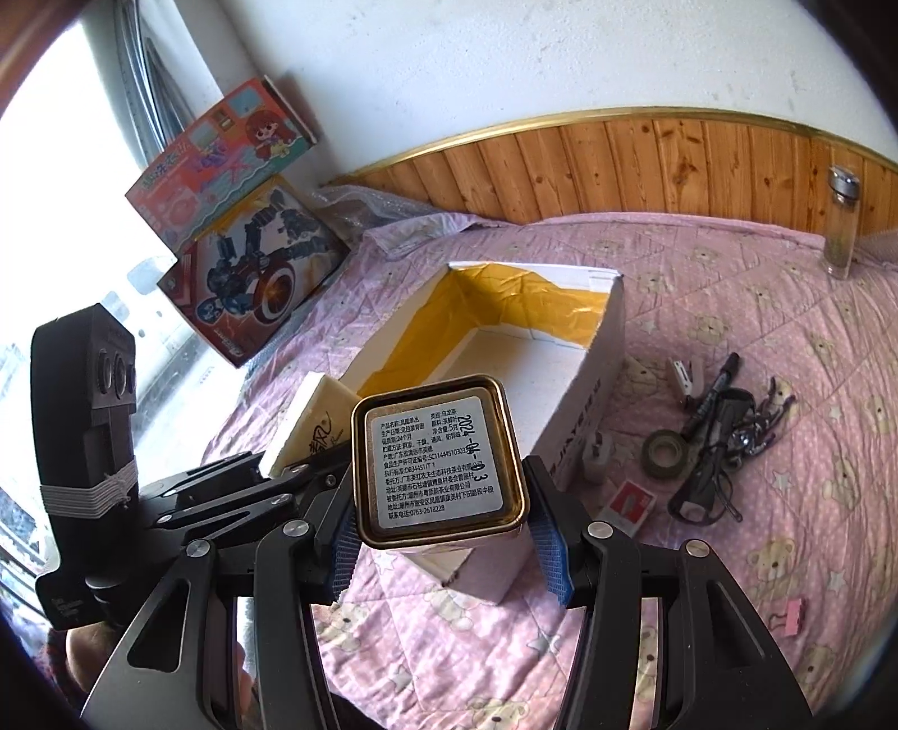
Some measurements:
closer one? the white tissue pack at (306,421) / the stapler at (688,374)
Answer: The white tissue pack
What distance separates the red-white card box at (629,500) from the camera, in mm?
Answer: Around 249 millimeters
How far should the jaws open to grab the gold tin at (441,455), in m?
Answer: Around 0.047 meters
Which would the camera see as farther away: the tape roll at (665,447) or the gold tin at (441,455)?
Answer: The tape roll
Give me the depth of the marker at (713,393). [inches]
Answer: Around 10.8 inches
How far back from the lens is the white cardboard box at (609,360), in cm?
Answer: Around 29.5 centimeters
